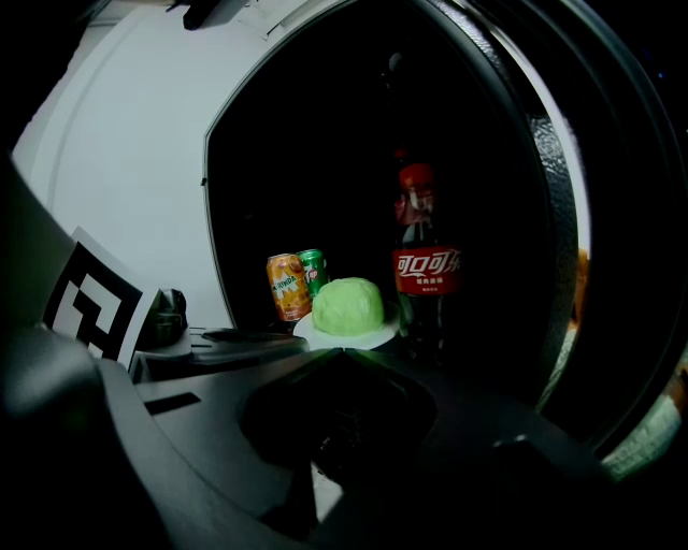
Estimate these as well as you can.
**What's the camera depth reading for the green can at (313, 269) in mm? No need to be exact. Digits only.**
298

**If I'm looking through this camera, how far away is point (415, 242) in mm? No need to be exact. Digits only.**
107

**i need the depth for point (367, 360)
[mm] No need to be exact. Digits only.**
90

